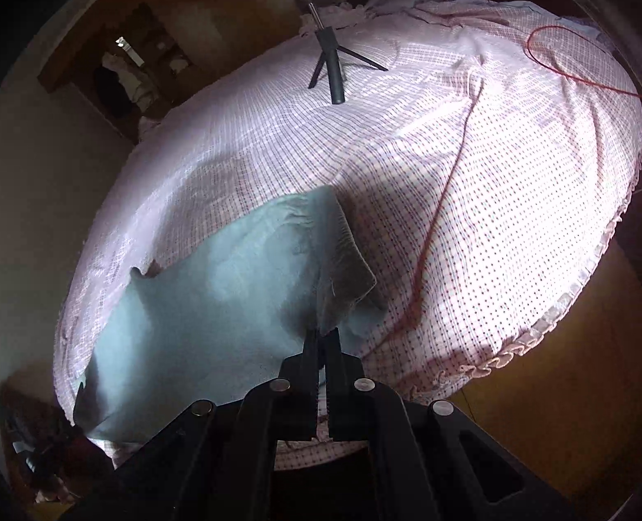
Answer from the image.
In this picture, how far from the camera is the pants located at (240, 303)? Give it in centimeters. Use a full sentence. The distance between the lens and the pants located at (240, 303) is 21.3 cm.
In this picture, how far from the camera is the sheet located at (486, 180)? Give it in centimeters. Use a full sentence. The distance between the lens and the sheet located at (486, 180) is 17.8 cm.
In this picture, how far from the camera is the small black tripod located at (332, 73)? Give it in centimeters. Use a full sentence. The distance between the lens and the small black tripod located at (332, 73) is 32.8 cm.
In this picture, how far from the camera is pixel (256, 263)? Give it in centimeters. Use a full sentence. The distance between the lens and pixel (256, 263) is 21.2 cm.
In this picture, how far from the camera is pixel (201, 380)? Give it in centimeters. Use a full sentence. The distance between the lens and pixel (201, 380) is 20.1 cm.
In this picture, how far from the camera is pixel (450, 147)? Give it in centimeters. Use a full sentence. The distance between the lens and pixel (450, 147) is 20.5 cm.
